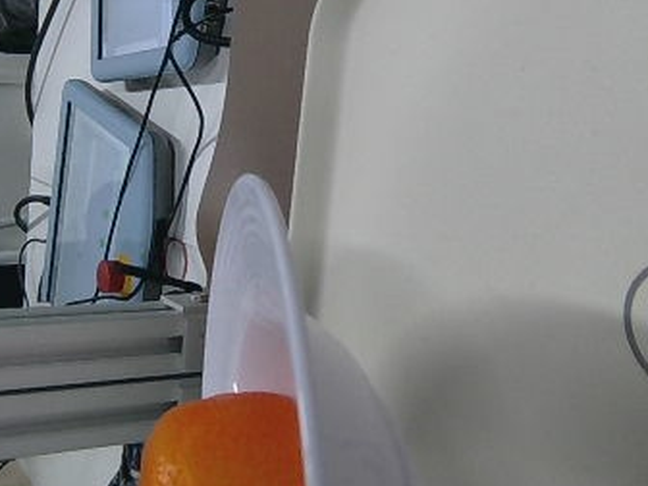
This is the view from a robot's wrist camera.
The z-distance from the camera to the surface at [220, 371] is 32.4 cm.
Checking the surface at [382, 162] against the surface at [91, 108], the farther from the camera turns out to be the surface at [91, 108].
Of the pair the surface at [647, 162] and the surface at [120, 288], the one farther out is the surface at [120, 288].
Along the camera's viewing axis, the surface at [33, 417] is 39.2 cm out.
